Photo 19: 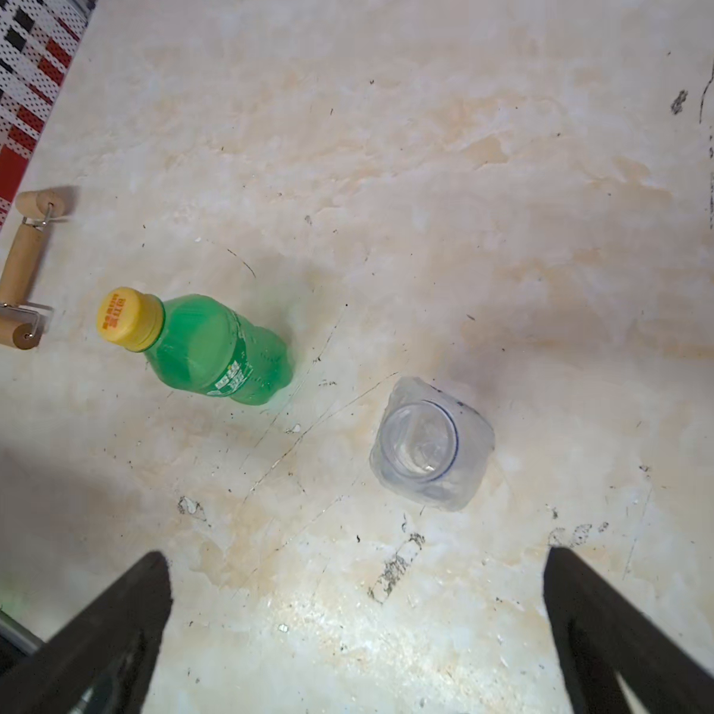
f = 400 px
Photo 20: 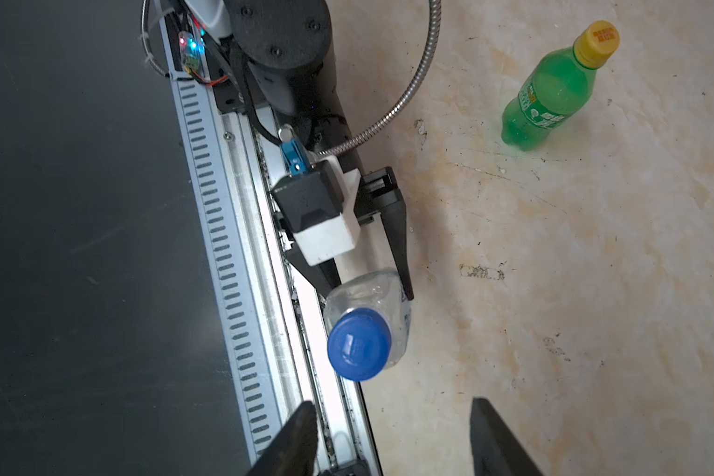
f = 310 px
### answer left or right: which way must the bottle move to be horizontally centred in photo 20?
left

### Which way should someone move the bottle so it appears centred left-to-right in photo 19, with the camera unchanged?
right

